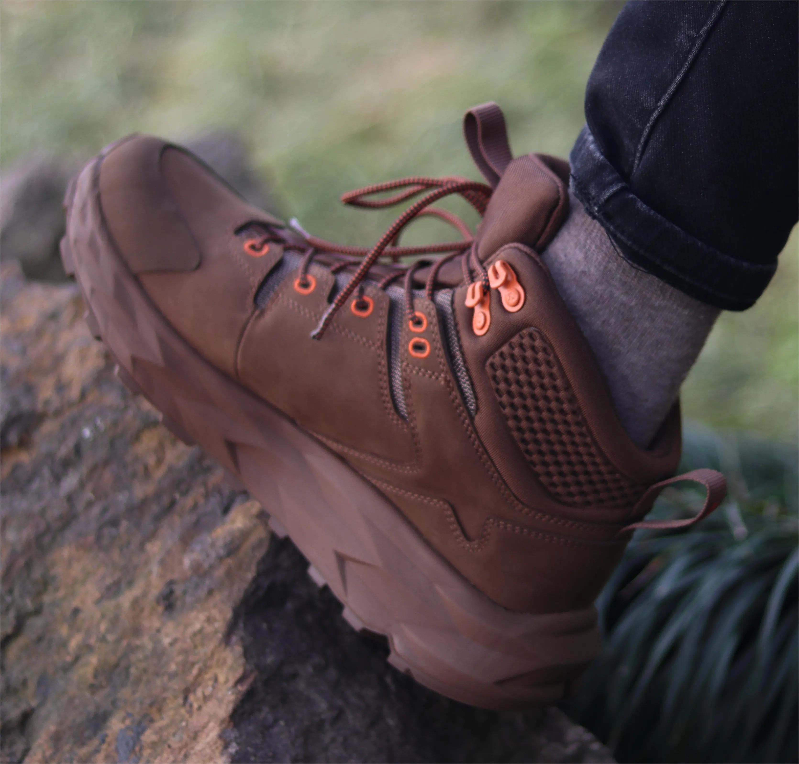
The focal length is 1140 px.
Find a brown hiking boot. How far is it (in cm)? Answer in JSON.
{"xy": [388, 401], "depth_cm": 51.2}
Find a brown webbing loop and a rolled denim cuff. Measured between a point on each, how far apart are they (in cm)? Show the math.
Brown webbing loop: at (695, 476), depth ≈ 48.1 cm
Rolled denim cuff: at (661, 236), depth ≈ 45.5 cm
Difference in the image plane ≈ 10.0 cm
Depth difference = 48.1 - 45.5 = 2.6 cm
Distance = sqrt(difference in the image plane^2 + depth difference^2) = sqrt(10.0^2 + 2.6^2) = 10.3 cm
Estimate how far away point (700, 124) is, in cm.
44.1
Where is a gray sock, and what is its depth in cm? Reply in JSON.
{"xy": [627, 322], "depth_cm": 48.6}
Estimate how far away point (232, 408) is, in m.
0.56
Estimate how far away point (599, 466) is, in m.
0.49
